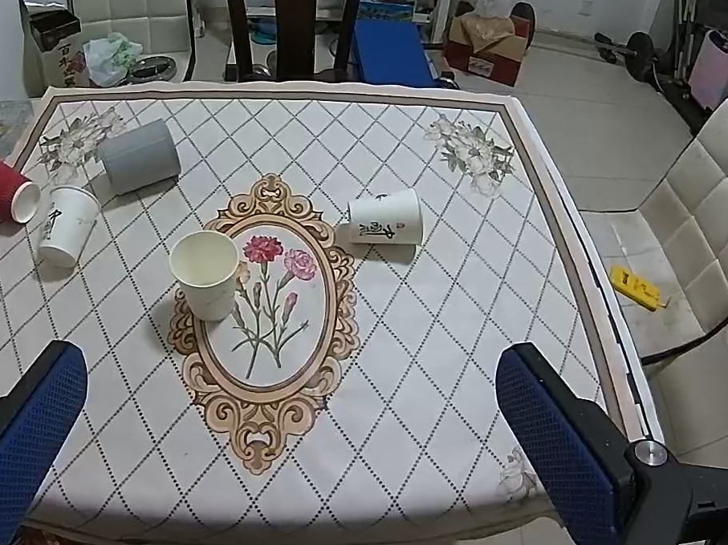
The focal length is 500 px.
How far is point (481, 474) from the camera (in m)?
0.431
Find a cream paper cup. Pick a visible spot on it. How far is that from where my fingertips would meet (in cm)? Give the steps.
Where the fingertips would meet: pixel (294, 341), depth ~ 12.9 cm
Cream paper cup: pixel (205, 276), depth ~ 50.5 cm
Ahead = object depth - fingertip depth = 50.5 - 12.9 = 37.6 cm
Right of the fingertips ~ -8.8 cm
Down from the fingertips ~ 3.7 cm
Total distance = sqrt(ahead**2 + right**2 + down**2) = sqrt(37.6**2 + (-8.8)**2 + 3.7**2) = 38.8 cm
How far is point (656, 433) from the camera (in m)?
0.431
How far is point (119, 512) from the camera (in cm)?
40.2
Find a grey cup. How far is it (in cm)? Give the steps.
Position in the image: (139, 160)
Opposite edges: (104, 170), (175, 148)
Span in pixels = sqrt((175 - 104)**2 + (170 - 148)**2) = 74 px
Physical span ~ 10.3 cm
Depth = focal length * physical span / span in pixels = 500 * 10.3 / 74 = 69.6 cm
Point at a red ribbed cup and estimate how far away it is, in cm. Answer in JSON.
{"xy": [0, 186], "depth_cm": 61.0}
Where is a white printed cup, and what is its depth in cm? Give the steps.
Position in the image: (384, 218)
Opposite edges: (348, 217), (422, 217)
Span in pixels = 422 - 348 = 74 px
Physical span ~ 9.1 cm
Depth = focal length * physical span / span in pixels = 500 * 9.1 / 74 = 61.5 cm
